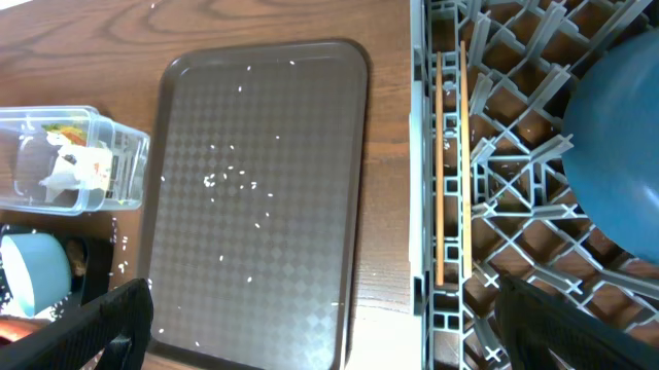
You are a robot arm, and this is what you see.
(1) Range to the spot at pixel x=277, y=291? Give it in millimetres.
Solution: 397 mm
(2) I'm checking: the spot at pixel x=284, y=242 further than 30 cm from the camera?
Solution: Yes
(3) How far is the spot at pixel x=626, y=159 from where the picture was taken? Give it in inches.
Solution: 9.0 in
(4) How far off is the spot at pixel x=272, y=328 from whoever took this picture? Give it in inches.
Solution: 15.5 in
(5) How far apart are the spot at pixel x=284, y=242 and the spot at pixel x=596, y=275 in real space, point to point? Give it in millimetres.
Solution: 309 mm
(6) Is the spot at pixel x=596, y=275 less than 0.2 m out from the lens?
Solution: No
